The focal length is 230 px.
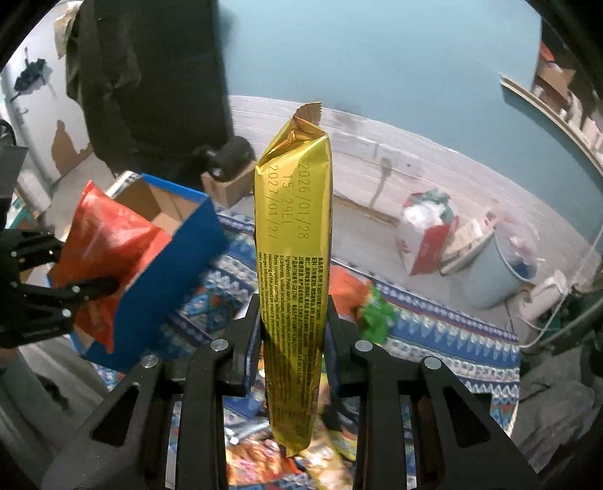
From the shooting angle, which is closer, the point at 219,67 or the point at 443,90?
the point at 443,90

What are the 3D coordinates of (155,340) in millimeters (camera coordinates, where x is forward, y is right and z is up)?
(294, -213, -150)

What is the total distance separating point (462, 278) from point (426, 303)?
635mm

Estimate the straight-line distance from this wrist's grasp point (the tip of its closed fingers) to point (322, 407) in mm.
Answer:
189

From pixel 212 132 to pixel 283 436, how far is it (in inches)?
42.18

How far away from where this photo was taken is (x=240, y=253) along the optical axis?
38.8 centimetres

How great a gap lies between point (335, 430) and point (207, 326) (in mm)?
234

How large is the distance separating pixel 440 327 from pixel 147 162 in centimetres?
98.1

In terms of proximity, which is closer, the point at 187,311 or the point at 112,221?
the point at 112,221

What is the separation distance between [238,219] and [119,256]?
29.7cm

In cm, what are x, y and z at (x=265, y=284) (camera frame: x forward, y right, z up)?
(9.1, -1.1, -1.6)

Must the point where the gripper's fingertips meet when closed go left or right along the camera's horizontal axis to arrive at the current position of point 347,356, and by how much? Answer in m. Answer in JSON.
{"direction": "right", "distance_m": 0.018}

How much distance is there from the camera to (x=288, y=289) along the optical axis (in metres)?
0.09

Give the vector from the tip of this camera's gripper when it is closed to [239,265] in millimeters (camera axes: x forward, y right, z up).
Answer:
(249, -88, 2)

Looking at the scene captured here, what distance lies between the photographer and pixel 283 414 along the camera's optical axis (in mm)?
104

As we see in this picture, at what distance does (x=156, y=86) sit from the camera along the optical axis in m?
0.56

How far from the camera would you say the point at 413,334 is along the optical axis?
1.019 feet

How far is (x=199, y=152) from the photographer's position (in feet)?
2.98

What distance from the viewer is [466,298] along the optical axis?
0.71 metres

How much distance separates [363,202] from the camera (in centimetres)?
95.2

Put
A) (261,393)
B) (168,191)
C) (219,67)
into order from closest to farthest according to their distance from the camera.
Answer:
(261,393), (168,191), (219,67)

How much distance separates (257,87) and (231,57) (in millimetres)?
188

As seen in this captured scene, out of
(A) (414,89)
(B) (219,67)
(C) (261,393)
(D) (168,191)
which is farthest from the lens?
(B) (219,67)

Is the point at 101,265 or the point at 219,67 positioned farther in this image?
the point at 219,67

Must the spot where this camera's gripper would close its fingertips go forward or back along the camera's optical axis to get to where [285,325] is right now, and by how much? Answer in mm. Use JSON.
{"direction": "back", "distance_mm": 37}

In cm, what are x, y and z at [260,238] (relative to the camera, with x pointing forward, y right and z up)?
(8.7, -1.2, 0.2)

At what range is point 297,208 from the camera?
0.267 ft
